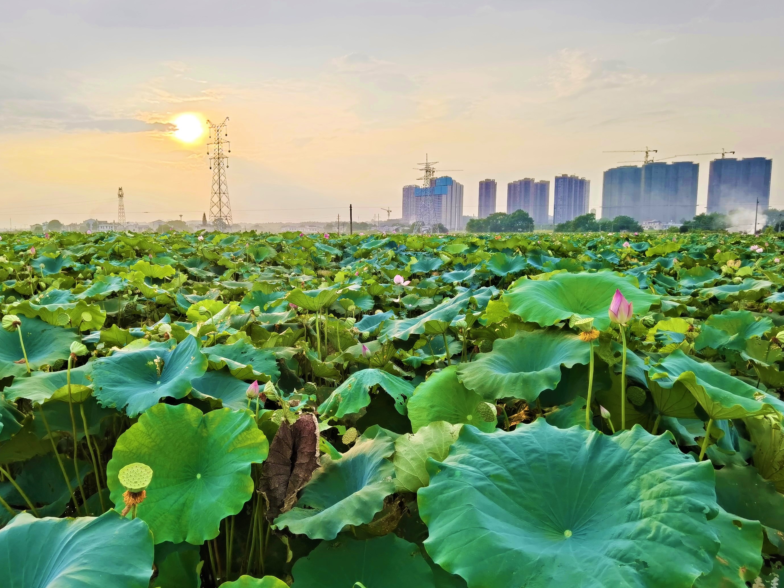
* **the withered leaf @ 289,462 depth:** 1.54 meters
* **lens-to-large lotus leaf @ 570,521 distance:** 1.29 meters
